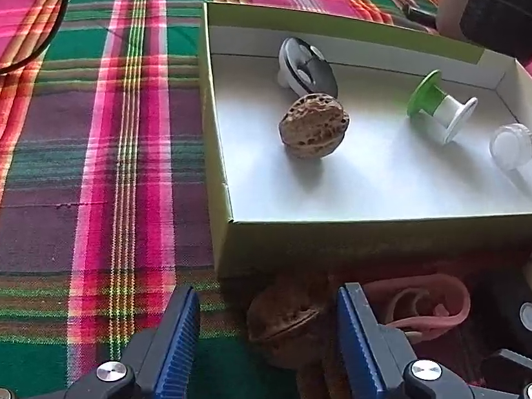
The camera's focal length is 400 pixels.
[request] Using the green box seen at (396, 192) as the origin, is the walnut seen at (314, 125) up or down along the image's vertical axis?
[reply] Up.
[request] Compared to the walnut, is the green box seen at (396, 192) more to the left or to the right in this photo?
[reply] Right.
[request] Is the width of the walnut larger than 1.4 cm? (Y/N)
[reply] Y.
